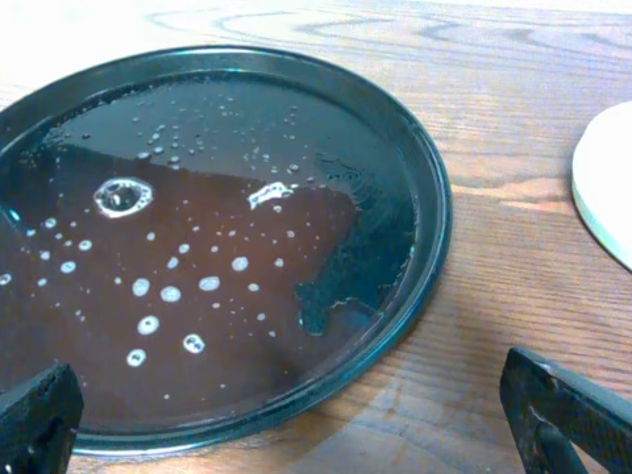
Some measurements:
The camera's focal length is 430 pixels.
(1) The spot at pixel [115, 144] — depth?
Options: 13.5 centimeters | 21.1 centimeters | 32.9 centimeters | 8.7 centimeters
Solution: 32.9 centimeters
(2) The spot at pixel [69, 339] is how far from the camera?
Options: 22.1 centimeters | 10.7 centimeters
Solution: 22.1 centimeters
(3) distance from camera to the spot at pixel [411, 59]?
Options: 81.3 centimeters | 43.8 centimeters
Solution: 43.8 centimeters
(4) The spot at pixel [282, 270] and the spot at pixel [500, 30]: which of them is farther from the lens?
Options: the spot at pixel [500, 30] | the spot at pixel [282, 270]
Solution: the spot at pixel [500, 30]
(5) Give me the depth of the spot at pixel [128, 34].
Options: 46.1 centimeters | 92.5 centimeters
Solution: 46.1 centimeters
(6) Please report the distance between the lens and the spot at pixel [187, 390].
Options: 30.8 centimeters | 20.8 centimeters
Solution: 20.8 centimeters
